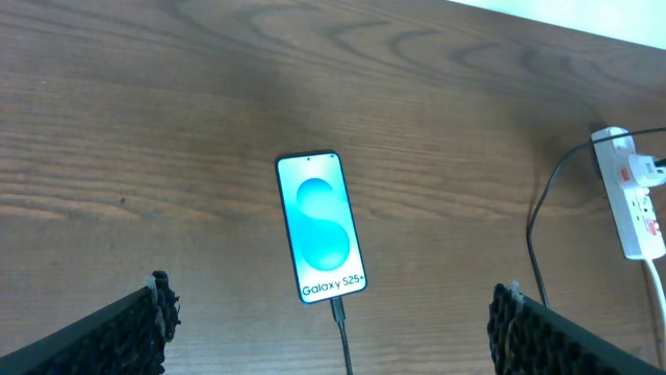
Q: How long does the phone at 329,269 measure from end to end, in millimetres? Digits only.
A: 163
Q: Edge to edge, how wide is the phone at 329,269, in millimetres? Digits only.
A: 75
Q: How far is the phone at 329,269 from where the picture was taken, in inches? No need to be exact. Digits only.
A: 14
